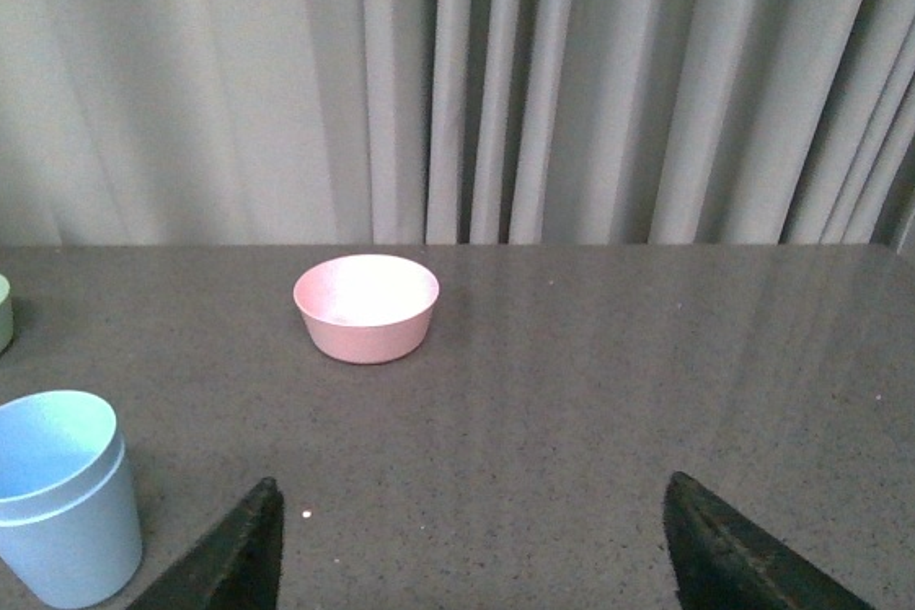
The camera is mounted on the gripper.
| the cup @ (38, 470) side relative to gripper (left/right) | Left |
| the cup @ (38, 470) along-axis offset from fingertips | 19.2 centimeters |
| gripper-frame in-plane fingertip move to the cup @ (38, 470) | Left: 21.4 centimeters; down: 16.3 centimeters |
